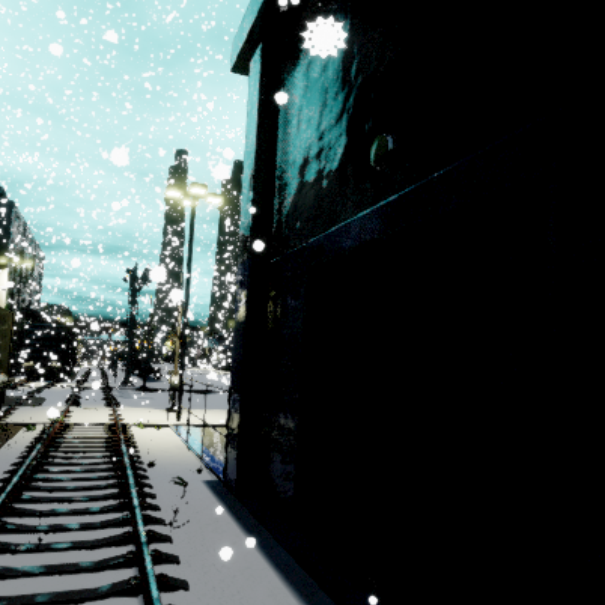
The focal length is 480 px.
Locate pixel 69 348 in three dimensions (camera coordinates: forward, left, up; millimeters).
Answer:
(47107, 23618, -4613)

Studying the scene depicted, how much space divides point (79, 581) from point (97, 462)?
21.0 feet

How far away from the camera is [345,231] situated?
7472mm

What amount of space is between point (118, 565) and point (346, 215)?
5768 mm

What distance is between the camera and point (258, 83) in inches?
434

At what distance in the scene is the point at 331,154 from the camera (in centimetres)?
820

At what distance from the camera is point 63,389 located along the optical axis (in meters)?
34.2

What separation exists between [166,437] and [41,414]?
661 centimetres

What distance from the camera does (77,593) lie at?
507 cm

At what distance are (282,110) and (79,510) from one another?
29.5ft

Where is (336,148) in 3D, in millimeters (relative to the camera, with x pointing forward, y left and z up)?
(8066, -522, 2525)

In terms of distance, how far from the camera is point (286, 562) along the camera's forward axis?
674cm

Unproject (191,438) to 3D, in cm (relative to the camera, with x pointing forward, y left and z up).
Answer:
(1638, 390, -474)

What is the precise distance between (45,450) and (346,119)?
11.1 metres

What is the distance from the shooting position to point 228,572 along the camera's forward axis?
623 cm

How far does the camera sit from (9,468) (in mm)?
10376

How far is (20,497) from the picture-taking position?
26.4 feet
